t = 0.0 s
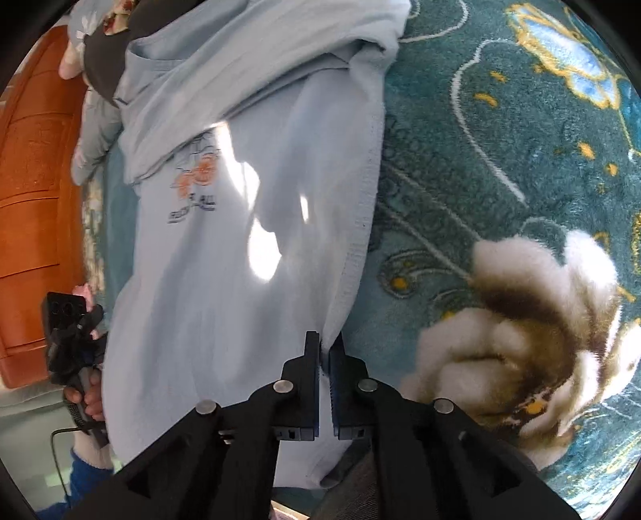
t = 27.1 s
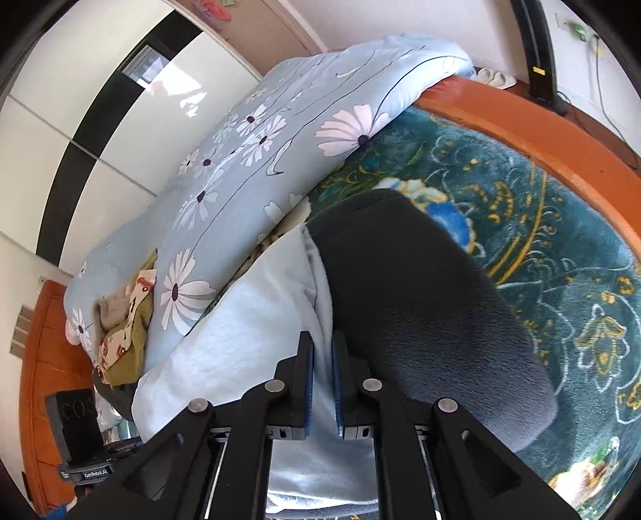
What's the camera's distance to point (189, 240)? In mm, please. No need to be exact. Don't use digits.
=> five hundred thirty-one millimetres
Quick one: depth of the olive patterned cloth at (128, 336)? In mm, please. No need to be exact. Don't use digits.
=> five hundred twenty-two millimetres
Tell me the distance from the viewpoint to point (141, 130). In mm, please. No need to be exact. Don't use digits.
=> one thousand thirty-one millimetres
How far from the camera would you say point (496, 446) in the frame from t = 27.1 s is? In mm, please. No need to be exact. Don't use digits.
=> forty-three millimetres
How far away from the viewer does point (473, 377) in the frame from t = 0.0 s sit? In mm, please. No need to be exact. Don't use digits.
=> ninety-seven millimetres
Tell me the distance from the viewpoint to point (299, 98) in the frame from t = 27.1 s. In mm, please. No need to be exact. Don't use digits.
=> five hundred two millimetres
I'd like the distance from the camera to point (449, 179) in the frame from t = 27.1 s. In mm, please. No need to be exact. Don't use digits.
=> two hundred sixty-seven millimetres
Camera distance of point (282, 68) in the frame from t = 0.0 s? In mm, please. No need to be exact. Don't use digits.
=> one hundred twelve millimetres
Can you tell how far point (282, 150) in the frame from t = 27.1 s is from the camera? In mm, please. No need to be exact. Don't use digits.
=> four hundred seven millimetres
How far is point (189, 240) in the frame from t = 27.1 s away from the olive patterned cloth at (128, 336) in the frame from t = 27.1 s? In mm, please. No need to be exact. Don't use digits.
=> three hundred thirty-nine millimetres
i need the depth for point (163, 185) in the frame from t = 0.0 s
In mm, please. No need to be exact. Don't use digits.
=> two hundred ten millimetres
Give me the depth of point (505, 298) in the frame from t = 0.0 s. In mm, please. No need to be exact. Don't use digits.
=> eighty-six millimetres
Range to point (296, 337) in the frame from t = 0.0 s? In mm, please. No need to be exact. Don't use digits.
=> one hundred forty-four millimetres
